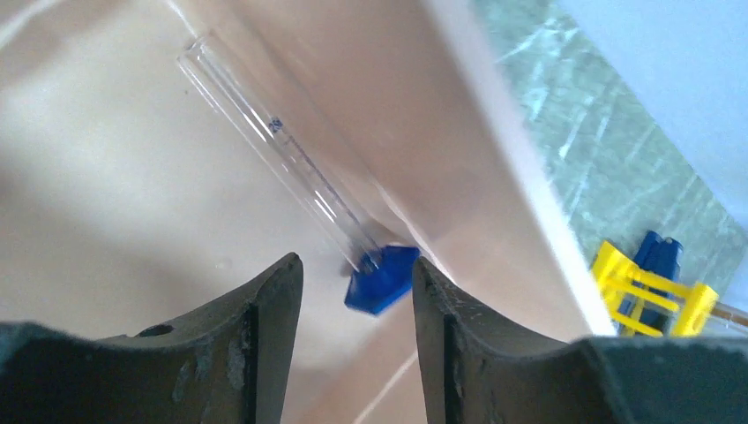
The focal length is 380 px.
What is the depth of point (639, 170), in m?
0.420
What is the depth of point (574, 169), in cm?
36.0
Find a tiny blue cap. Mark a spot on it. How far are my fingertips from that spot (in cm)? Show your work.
Where the fingertips would meet: at (357, 259), depth ≈ 14.9 cm
Tiny blue cap: at (380, 284), depth ≈ 23.3 cm
Forward = object depth − fingertip depth = 23.3 − 14.9 = 8.4 cm
Right of the fingertips ≈ 1.1 cm
Down from the fingertips ≈ 2.6 cm
Total distance = √(forward² + right² + down²) = √(8.4² + 1.1² + 2.6²) = 8.9 cm
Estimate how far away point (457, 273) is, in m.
0.235
